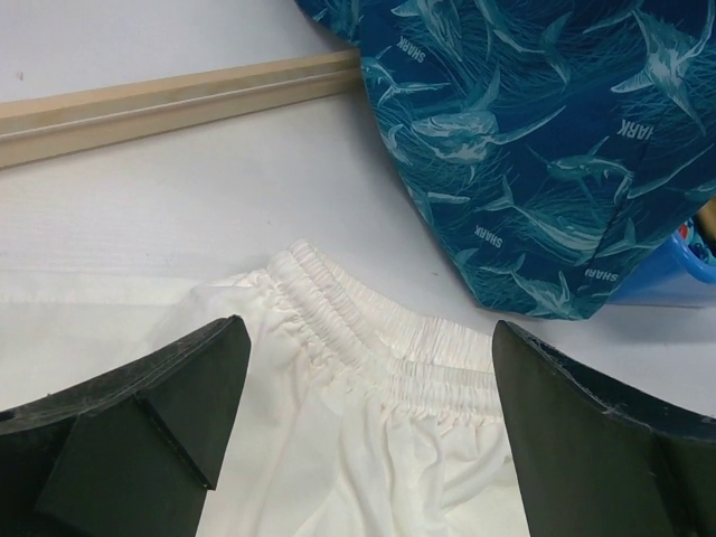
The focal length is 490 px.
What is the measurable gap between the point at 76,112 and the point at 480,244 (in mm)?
300

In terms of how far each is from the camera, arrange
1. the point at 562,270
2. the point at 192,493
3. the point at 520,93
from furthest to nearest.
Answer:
the point at 562,270, the point at 520,93, the point at 192,493

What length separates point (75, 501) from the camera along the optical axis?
7.1cm

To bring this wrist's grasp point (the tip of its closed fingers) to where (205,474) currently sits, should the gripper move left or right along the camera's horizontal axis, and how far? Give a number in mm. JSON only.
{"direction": "left", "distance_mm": 40}

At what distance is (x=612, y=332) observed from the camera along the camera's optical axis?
499 millimetres

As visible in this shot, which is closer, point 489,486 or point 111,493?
point 111,493

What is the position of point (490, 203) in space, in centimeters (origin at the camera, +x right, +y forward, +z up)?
(10.1, 36.5, 5.0)

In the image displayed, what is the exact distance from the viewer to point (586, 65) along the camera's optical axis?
11.48 inches

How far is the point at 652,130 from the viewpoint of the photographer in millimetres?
258

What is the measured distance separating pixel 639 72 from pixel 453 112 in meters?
0.132

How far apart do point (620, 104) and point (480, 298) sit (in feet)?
0.667

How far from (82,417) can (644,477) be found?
8.0 centimetres

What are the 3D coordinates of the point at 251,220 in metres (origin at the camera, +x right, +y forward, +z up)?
(-0.081, 0.375, 0.036)

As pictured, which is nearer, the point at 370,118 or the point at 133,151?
the point at 133,151

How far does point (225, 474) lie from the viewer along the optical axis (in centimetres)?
26.2

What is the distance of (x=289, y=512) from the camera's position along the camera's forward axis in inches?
10.05

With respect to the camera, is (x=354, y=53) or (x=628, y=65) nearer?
(x=628, y=65)

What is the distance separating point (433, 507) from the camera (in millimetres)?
280

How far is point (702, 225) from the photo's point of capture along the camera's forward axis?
18.57 inches

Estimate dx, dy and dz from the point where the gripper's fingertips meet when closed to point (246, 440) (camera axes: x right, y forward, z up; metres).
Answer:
(-0.064, 0.117, -0.075)

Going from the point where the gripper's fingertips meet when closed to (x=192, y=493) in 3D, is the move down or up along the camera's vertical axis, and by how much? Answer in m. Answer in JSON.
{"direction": "down", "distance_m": 0.033}

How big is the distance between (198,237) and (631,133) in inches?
11.25

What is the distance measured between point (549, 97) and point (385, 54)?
0.487ft

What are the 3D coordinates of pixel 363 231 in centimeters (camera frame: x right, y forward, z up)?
(0.5, 41.8, 3.2)

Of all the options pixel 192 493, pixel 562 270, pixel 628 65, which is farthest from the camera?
pixel 562 270

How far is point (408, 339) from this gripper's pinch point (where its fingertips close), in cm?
20.9

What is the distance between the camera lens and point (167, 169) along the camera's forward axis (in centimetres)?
36.5
